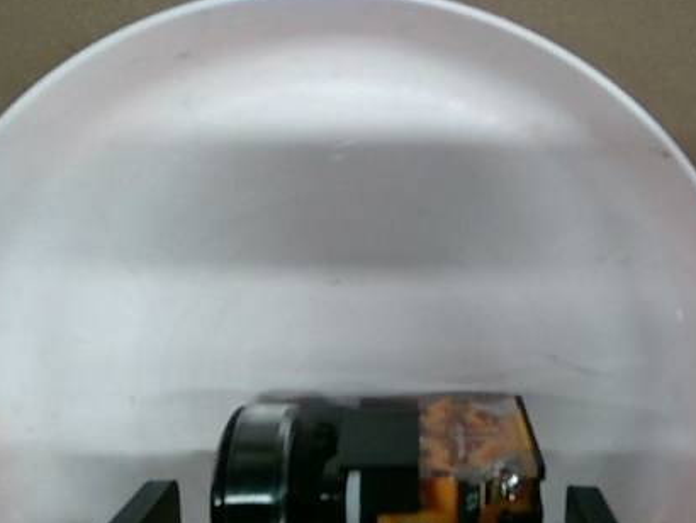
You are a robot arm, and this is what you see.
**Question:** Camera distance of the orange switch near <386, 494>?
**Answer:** 12.8 centimetres

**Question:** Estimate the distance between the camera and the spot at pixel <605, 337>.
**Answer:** 15.3 centimetres

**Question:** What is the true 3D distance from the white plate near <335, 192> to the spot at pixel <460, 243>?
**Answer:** 3.1 centimetres

